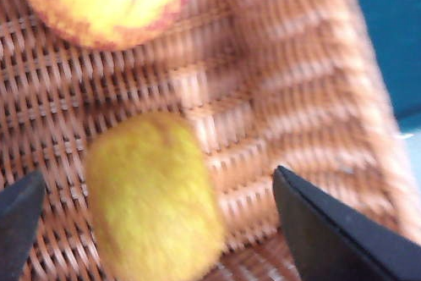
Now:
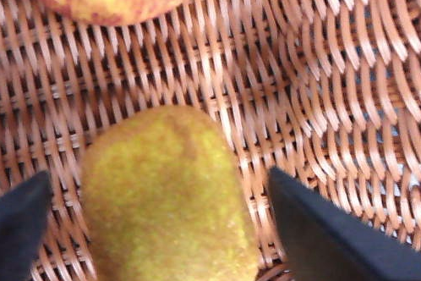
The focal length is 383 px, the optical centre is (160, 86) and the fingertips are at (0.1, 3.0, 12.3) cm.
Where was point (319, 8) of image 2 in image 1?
[271, 36]
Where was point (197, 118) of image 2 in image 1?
[174, 119]
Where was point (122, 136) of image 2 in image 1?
[117, 132]
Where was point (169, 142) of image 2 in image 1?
[153, 135]
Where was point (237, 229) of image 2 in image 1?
[206, 203]
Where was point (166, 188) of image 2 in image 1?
[151, 169]
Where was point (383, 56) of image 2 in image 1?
[318, 73]
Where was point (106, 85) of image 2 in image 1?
[105, 98]
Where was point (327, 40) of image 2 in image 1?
[278, 61]
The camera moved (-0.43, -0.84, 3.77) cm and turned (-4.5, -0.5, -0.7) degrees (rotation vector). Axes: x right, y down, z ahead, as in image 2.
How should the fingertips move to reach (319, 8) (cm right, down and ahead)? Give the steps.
Match in image 1: (271, 36)
Lens distortion: small
Without the rotation = (271, 36) rotated by (4.5, 0.5, 0.7) degrees = (277, 6)
Disparity in x = 277 - 319 = -42 px
Pixels from centre = 277 - 160 = 117 px
Depth = (focal length · move right - pixels from centre · move ahead) / disparity = (383 · (-0.43) - 117 · 3.77) / (-42) = (-164.69 - 441.09) / (-42) = -605.78 / (-42) = 14.4 cm
Right of the camera = (x - centre x) · depth / focal length = (319 - 160) · 14.4 / 383 = 6.0 cm
Down from the camera = (y - centre y) · depth / focal length = (8 - 86) · 14.4 / 383 = -2.9 cm
From the fingertips = (right, down, depth) - fingertips = (6.0, -2.9, 14.4) - (0.1, 3.0, 12.3) = (5.9, -5.9, 2.1) cm
Is that point where the fingertips would close? no
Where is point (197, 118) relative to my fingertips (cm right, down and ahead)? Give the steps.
Match in image 1: (174, 119)
Lens distortion: small
Without the rotation = (174, 119) rotated by (4.5, 0.5, 0.7) degrees = (177, 89)
Disparity in y = 89 - 118 = -29 px
Pixels from centre = 89 - 86 = 3 px
Depth = (focal length · move down - pixels from centre · move ahead) / disparity = (383 · (-0.84) - 3 · 3.77) / (-29) = (-321.72 - 11.31) / (-29) = -333.03 / (-29) = 11.5 cm
Right of the camera = (x - centre x) · depth / focal length = (197 - 160) · 11.5 / 383 = 1.1 cm
Down from the camera = (y - centre y) · depth / focal length = (118 - 86) · 11.5 / 383 = 1.0 cm
From the fingertips = (right, down, depth) - fingertips = (1.1, 1.0, 11.5) - (0.1, 3.0, 12.3) = (1.0, -2.0, -0.8) cm
Is that point where the fingertips would close? no
